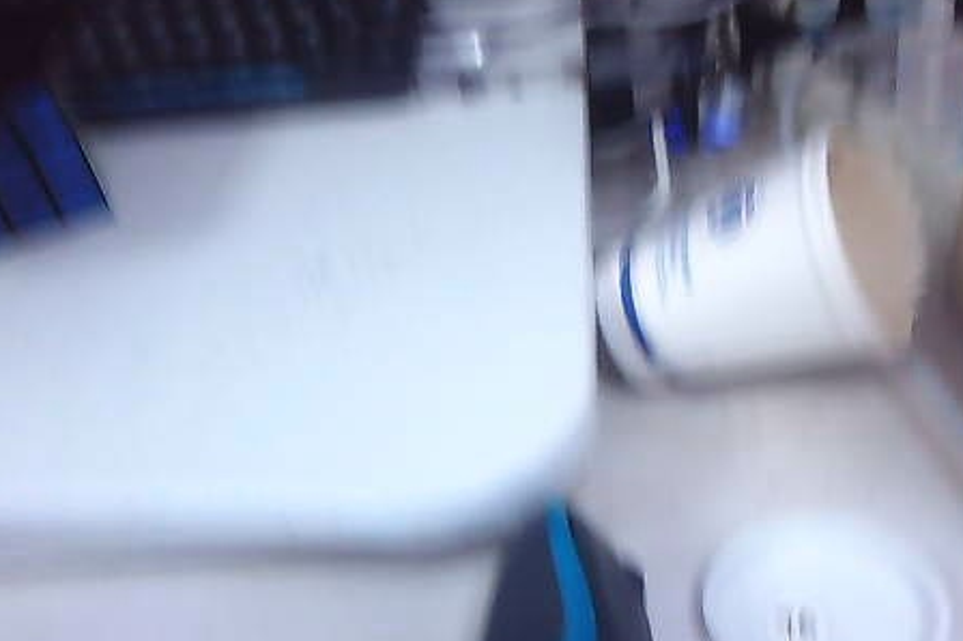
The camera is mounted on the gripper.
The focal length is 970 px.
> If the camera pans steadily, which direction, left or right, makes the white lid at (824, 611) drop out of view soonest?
left
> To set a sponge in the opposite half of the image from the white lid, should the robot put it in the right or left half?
left
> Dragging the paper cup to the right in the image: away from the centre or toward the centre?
away from the centre
